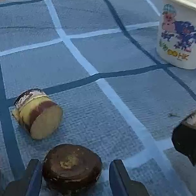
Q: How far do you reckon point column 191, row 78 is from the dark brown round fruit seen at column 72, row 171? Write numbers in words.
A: Eight inches.
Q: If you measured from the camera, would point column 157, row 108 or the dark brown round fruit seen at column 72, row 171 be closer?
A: The dark brown round fruit seen at column 72, row 171.
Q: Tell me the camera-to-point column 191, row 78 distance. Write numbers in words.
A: Ten inches.
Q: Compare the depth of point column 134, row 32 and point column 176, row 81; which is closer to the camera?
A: Point column 176, row 81.
